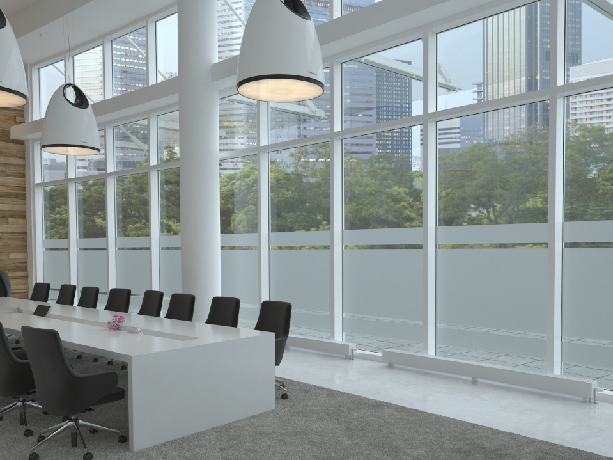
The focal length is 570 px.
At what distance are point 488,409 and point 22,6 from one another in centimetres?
1238

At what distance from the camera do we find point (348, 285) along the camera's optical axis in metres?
8.20

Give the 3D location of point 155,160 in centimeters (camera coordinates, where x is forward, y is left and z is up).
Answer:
(1154, 304, 138)

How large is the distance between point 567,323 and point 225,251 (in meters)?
5.99

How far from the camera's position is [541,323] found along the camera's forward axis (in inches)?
242

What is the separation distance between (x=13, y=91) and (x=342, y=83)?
436cm

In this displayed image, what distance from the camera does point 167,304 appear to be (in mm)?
11322

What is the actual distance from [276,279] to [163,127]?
4270mm

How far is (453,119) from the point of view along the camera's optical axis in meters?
7.05

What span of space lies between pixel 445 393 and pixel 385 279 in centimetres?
217

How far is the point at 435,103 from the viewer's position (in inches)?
285

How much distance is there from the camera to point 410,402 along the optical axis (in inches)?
217

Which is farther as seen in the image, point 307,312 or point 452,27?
point 307,312

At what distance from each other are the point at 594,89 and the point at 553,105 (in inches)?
15.5

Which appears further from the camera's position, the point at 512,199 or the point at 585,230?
the point at 512,199

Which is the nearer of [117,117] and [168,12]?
[168,12]

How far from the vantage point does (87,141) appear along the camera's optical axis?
885 centimetres

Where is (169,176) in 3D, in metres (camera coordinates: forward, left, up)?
(11.31, 2.69, 1.04)

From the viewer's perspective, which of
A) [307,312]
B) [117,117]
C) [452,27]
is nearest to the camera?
[452,27]

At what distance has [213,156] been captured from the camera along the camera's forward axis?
956 cm

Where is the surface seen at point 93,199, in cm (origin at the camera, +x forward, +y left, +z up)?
(1309, 486, 68)

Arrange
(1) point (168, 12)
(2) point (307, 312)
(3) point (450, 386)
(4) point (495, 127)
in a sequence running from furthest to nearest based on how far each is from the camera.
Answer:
(1) point (168, 12)
(2) point (307, 312)
(4) point (495, 127)
(3) point (450, 386)

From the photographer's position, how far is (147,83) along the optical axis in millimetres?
11550
